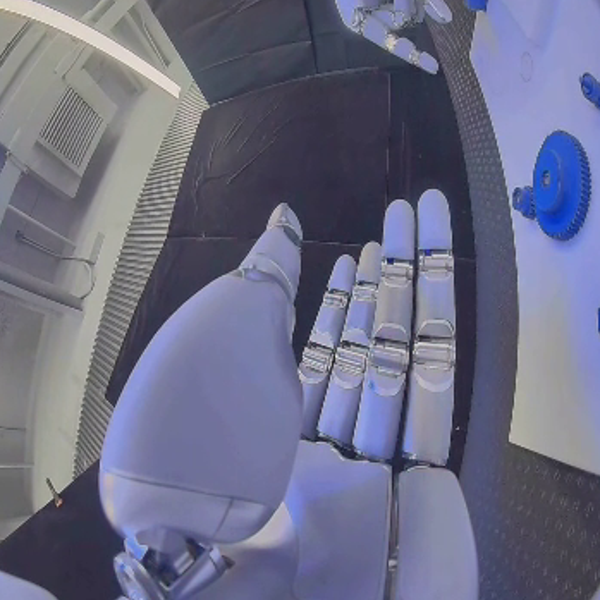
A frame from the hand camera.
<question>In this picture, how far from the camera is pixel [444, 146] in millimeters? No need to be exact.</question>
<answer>about 658 mm</answer>
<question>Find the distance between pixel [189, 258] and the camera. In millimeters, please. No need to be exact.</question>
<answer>about 956 mm</answer>
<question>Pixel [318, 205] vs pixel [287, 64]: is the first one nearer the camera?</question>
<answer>yes</answer>
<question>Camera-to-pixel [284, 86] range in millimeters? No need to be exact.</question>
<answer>about 1000 mm</answer>
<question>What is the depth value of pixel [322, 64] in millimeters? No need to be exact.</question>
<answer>about 892 mm</answer>
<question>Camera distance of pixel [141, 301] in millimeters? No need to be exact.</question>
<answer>about 1018 mm</answer>
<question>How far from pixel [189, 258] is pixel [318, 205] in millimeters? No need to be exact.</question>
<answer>about 591 mm</answer>
